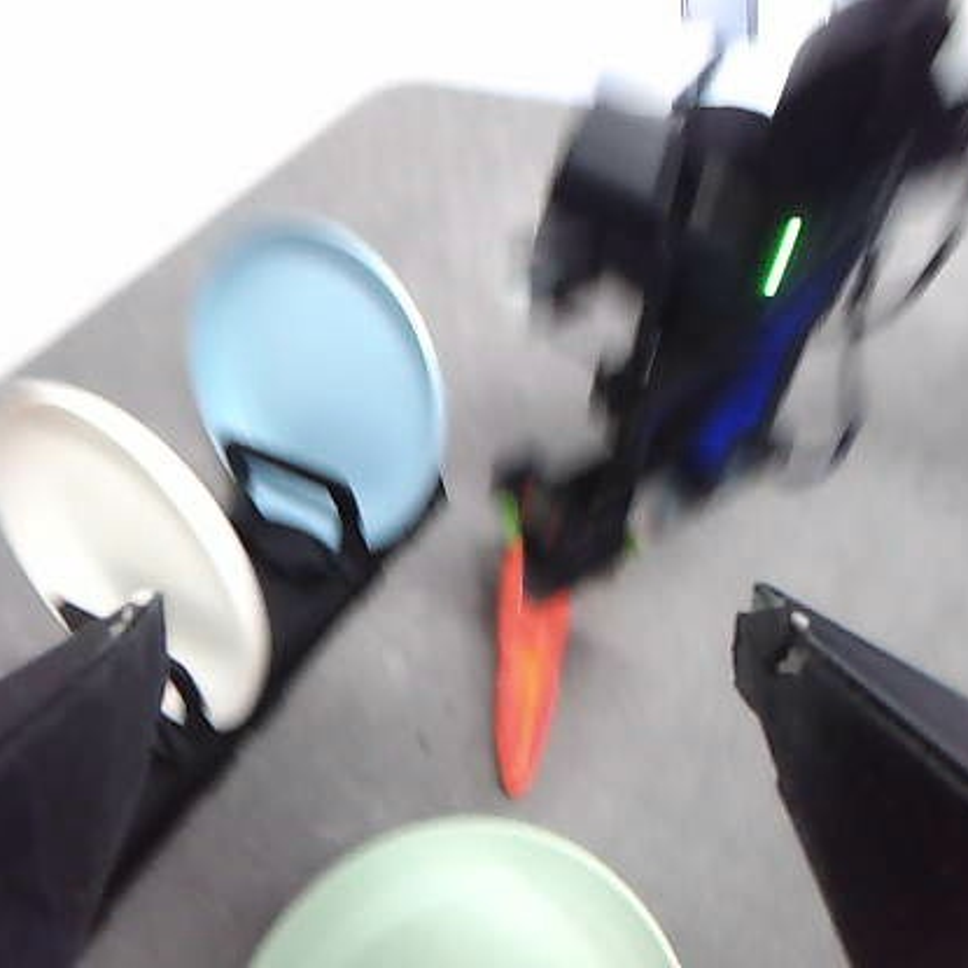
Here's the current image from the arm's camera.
<question>How should the jaws travel relative to themselves to get to the pale green plate seen at x=463, y=892?</question>
<answer>Right by 3 mm, then down by 307 mm, then forward by 265 mm</answer>
